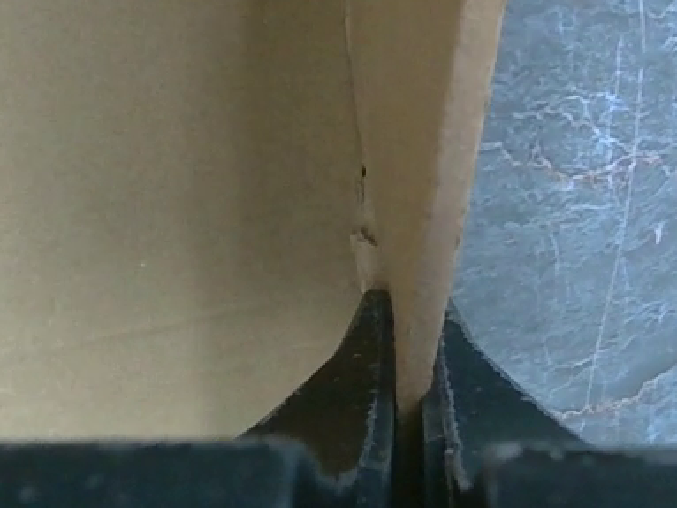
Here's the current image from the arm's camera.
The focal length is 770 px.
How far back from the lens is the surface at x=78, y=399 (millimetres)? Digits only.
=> 139
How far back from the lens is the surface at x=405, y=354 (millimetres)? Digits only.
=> 107
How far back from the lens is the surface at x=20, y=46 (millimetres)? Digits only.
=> 116
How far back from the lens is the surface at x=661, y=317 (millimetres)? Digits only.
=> 184
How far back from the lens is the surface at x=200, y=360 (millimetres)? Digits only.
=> 144
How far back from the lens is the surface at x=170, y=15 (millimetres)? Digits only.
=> 122
